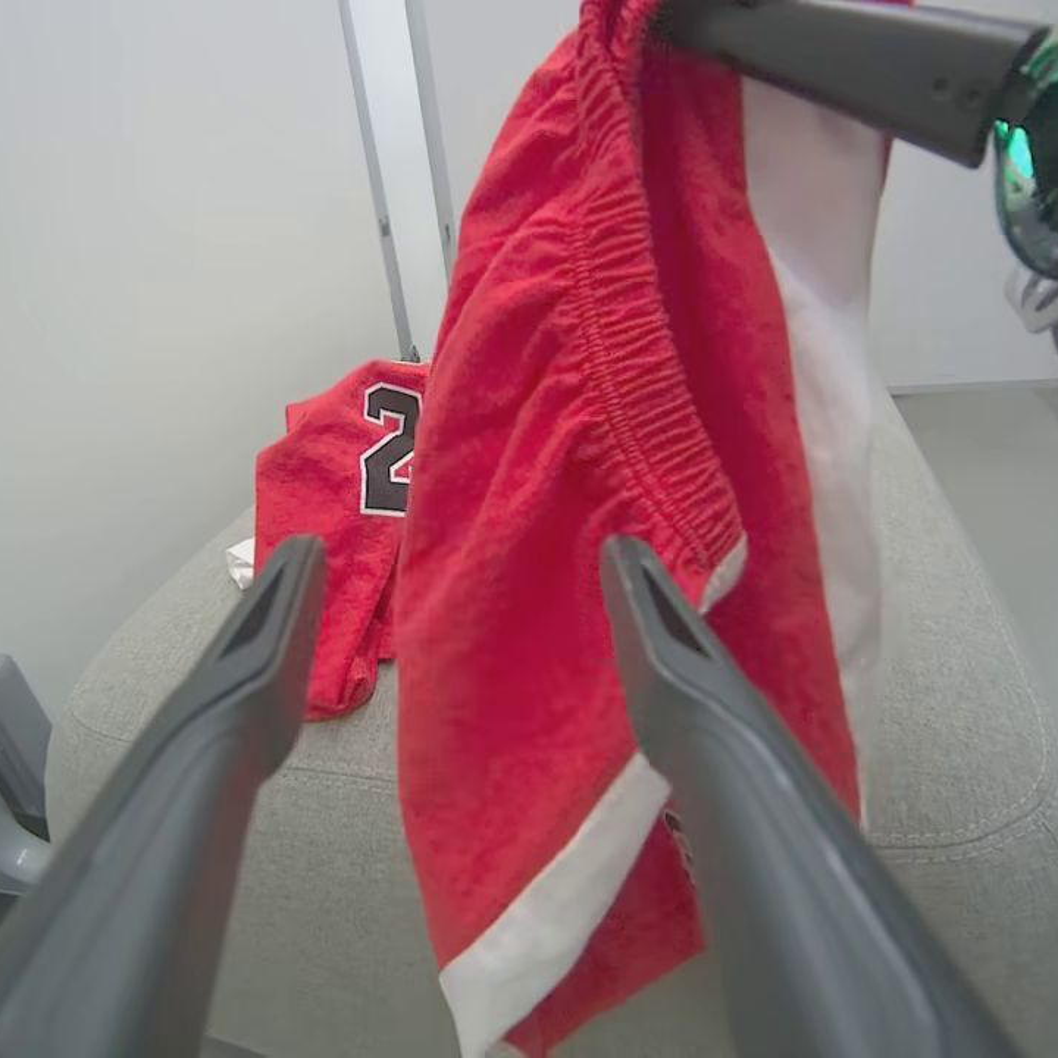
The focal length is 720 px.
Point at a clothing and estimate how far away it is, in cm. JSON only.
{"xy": [651, 384], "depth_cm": 14.9}
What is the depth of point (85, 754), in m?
0.396
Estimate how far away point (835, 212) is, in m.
0.156
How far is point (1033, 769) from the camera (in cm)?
28.2
